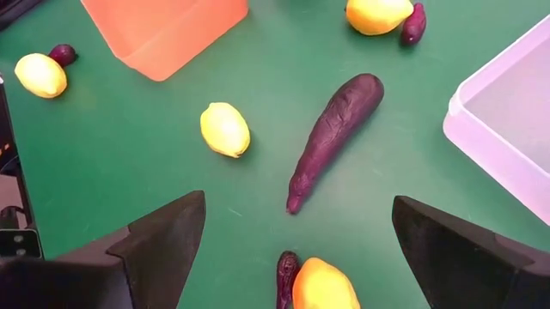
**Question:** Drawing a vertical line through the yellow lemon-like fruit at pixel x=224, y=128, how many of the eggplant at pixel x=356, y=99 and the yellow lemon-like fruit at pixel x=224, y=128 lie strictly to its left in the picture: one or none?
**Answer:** none

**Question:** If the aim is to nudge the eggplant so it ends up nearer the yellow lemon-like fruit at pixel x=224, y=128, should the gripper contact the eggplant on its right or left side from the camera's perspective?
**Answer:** right

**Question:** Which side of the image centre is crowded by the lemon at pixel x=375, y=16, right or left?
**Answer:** right

